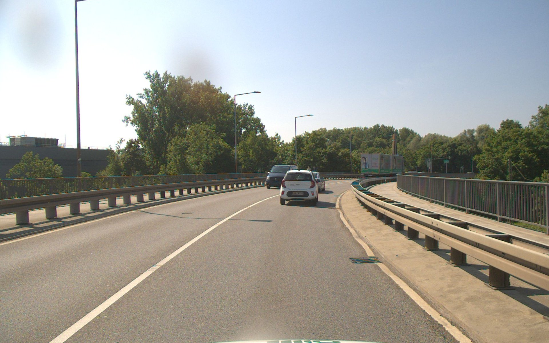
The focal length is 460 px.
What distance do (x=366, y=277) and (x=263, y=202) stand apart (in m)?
14.7

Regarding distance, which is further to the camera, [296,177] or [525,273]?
[296,177]

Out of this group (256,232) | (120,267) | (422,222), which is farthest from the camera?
(256,232)

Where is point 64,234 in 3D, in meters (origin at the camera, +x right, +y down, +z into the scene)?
(-4.90, 1.43, 10.56)

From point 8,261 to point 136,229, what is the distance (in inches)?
166

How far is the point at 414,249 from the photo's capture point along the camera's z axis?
27.0 feet

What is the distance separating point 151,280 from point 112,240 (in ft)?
11.9

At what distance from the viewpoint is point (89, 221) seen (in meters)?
12.9

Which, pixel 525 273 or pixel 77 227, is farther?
pixel 77 227

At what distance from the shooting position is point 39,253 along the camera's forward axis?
818 centimetres

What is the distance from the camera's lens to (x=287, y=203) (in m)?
20.3

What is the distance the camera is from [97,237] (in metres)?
10.2

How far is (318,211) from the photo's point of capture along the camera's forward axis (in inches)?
663

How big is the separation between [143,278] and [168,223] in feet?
21.1

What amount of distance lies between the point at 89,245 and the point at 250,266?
3666 millimetres

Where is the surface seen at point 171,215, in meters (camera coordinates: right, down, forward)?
(-3.43, 1.43, 14.81)

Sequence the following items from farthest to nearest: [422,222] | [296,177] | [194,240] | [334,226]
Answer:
[296,177]
[334,226]
[194,240]
[422,222]

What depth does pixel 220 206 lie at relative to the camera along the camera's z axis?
18.6 m

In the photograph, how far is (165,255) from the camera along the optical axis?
26.5 ft

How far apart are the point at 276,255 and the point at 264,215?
6.91 meters

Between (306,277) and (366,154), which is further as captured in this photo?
(366,154)

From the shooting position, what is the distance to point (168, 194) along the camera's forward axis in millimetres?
25405

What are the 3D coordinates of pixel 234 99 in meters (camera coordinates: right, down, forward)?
(-4.38, -6.51, 45.90)
